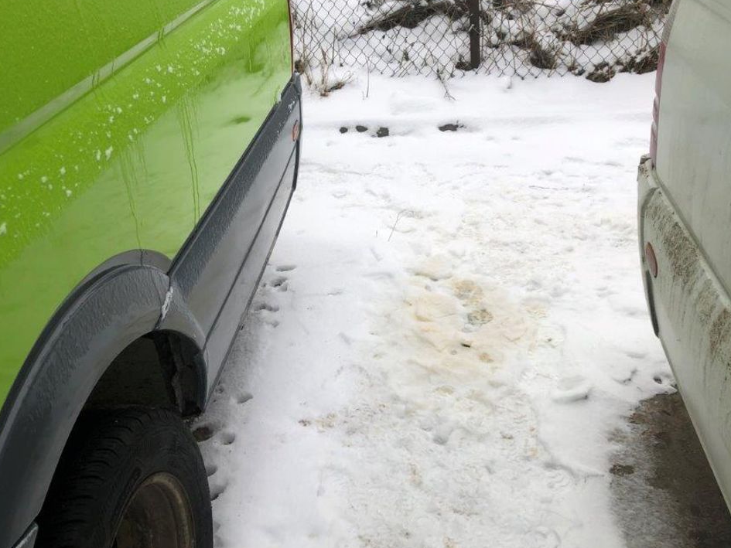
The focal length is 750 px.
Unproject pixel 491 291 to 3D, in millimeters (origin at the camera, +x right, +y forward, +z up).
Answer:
(584, 3476, -80)

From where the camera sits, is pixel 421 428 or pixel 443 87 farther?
pixel 443 87

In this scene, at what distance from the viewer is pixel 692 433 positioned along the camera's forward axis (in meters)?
2.58

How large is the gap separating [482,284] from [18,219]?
266 cm

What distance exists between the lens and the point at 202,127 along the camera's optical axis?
192 centimetres

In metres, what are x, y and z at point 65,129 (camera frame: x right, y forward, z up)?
(-0.51, 1.26, 0.24)

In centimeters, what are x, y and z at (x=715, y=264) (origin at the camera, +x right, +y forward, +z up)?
(77, 167, 2)

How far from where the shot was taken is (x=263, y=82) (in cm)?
256

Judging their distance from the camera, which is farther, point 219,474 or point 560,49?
point 560,49

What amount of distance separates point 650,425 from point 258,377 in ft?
4.75

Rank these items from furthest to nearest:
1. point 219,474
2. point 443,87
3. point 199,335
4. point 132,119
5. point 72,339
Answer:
point 443,87, point 219,474, point 199,335, point 132,119, point 72,339

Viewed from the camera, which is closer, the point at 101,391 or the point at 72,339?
the point at 72,339

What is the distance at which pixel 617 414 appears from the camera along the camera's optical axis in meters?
2.68

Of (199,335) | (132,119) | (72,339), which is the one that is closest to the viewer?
(72,339)

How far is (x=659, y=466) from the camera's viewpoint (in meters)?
2.46

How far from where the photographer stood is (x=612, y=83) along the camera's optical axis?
608 cm

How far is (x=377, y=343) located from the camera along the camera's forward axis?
3081 mm

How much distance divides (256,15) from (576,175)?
2743mm

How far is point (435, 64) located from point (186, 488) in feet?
17.9

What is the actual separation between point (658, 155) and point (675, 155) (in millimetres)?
194

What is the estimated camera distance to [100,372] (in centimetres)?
135

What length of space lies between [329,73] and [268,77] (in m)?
4.08

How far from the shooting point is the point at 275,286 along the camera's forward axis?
3.54m
